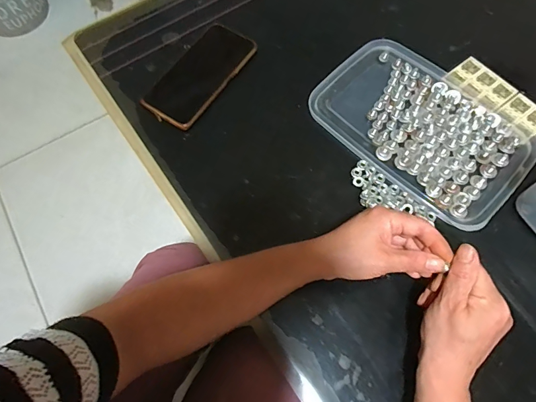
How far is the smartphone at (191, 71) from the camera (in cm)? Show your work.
Edges: (236, 32), (158, 120)
True size parallel to the image plane ≈ 15.4 cm
Size in pixels = √((236 − 158)² + (120 − 32)²) = 118 px
Focal length ≈ 370 px
Distance from the camera = focal length × true size / size in pixels = 370 × 15.4 / 118 = 48.3 cm
